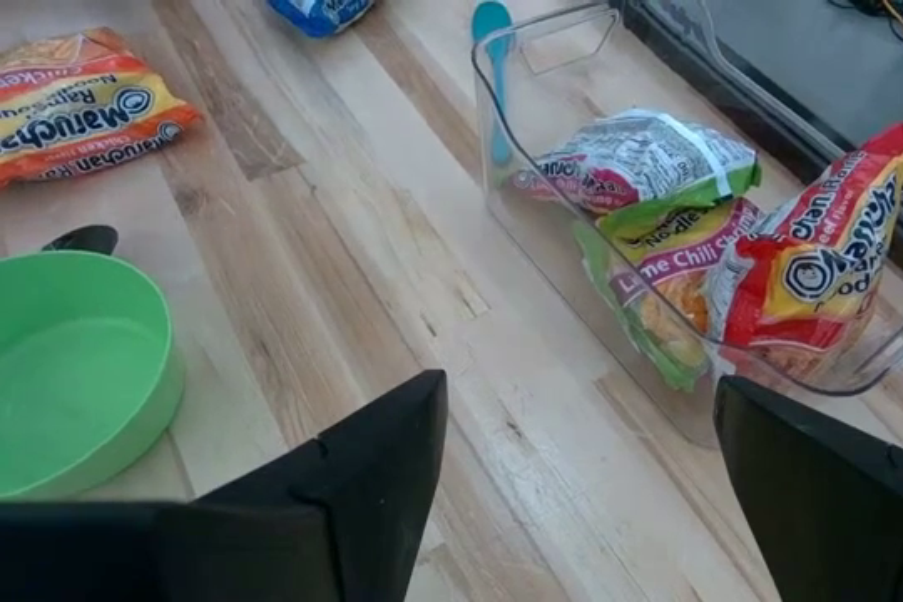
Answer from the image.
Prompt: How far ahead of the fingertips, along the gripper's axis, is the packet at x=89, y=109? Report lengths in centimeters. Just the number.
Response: 26.0

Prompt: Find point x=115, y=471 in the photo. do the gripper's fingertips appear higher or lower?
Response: Higher.

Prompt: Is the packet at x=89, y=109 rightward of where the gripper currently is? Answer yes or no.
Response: No.

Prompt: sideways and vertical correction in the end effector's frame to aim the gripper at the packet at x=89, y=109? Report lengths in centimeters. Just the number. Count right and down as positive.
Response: (-28.8, -5.2)

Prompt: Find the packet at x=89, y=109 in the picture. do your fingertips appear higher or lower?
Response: Lower.

